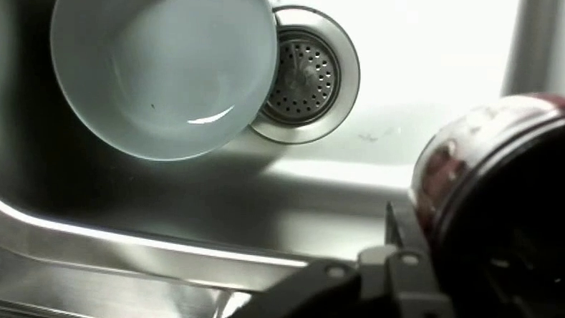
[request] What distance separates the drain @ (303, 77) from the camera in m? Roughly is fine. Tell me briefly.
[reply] Estimated at 0.47 meters.
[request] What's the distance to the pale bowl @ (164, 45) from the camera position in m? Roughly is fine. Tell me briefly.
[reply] Approximately 0.48 meters.
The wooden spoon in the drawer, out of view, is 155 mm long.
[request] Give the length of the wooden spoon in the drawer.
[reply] The wooden spoon is 155 mm long.
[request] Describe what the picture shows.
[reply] A pale bowl sits in a metal sink beside a drain, while a dark gripper is at the bottom edge near a round, reddish and whitish container.
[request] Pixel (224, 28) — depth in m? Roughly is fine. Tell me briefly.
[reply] 0.47 meters.
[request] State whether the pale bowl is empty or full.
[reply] The bowl looks empty apart from a tiny dark speck.
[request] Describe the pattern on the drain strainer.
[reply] Small round holes
